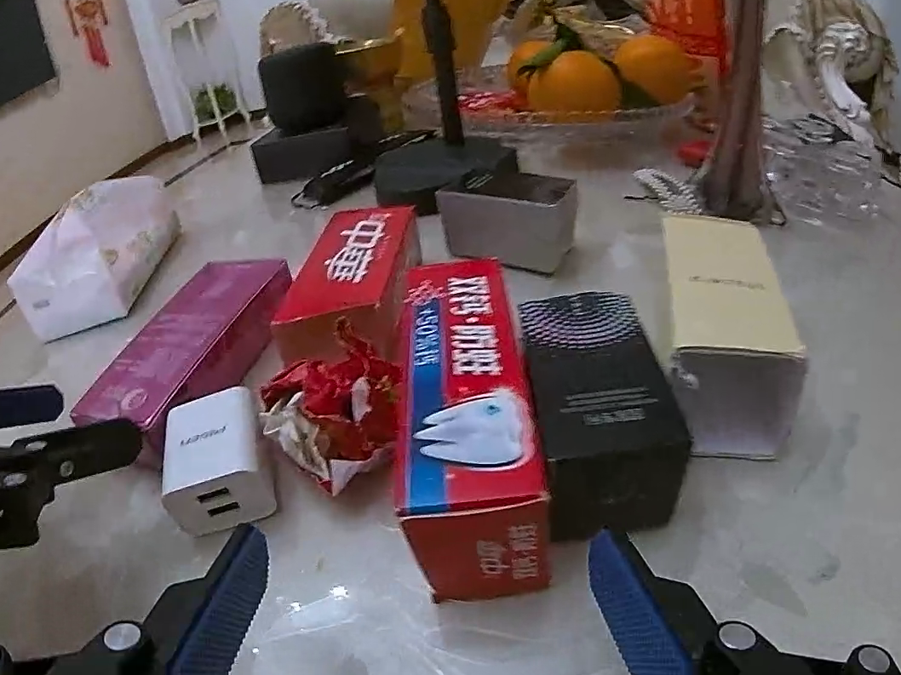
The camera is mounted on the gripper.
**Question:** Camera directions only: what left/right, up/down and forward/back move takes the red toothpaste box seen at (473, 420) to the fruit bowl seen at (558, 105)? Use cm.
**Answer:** right 8.6 cm; up 22.7 cm; forward 21.8 cm

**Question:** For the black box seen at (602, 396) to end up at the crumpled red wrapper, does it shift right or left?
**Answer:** left

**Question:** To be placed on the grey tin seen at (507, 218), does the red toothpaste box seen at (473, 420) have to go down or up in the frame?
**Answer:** up

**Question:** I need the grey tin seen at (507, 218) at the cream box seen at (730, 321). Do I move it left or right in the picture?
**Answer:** right

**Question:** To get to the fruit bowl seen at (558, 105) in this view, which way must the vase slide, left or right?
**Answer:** left

